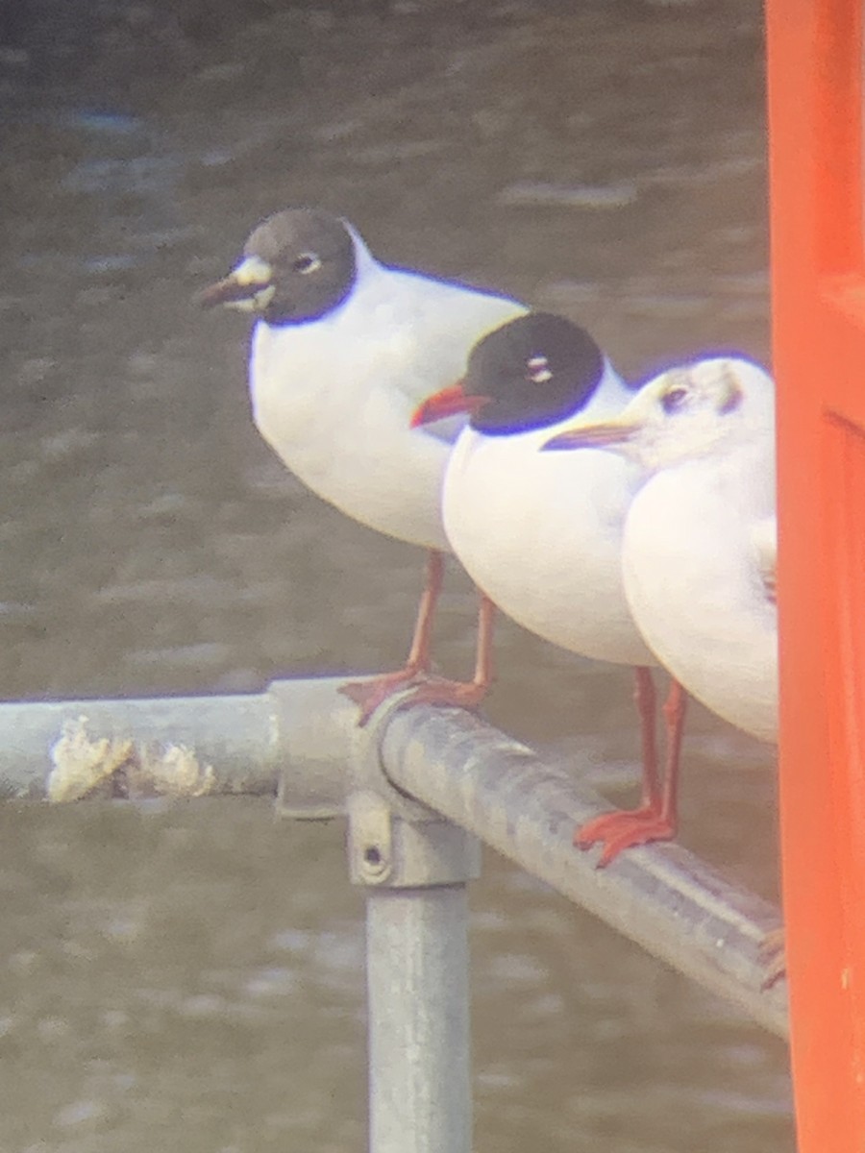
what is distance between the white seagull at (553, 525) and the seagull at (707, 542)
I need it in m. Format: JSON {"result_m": 0.17}
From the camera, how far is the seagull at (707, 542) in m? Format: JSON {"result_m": 1.23}
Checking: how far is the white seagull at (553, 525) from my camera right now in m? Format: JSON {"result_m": 1.39}
